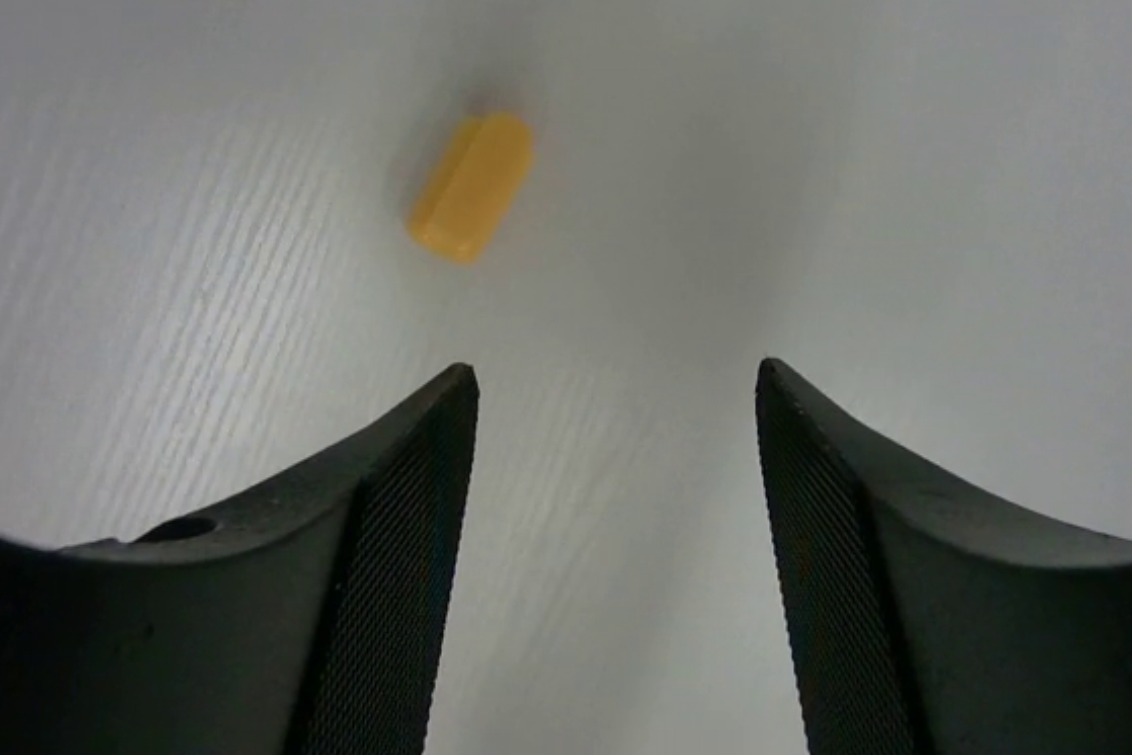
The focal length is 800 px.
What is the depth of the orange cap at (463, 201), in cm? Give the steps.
True size ≈ 4.6 cm
Edge pixels: (435, 253), (511, 112)
Size in the image = √((511 − 435)² + (253 − 112)²) = 160 px
Depth = focal length × true size / size in the image = 800 × 4.6 / 160 = 23.0 cm
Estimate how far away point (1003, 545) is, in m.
0.066
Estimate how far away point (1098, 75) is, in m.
0.288
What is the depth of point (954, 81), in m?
0.274
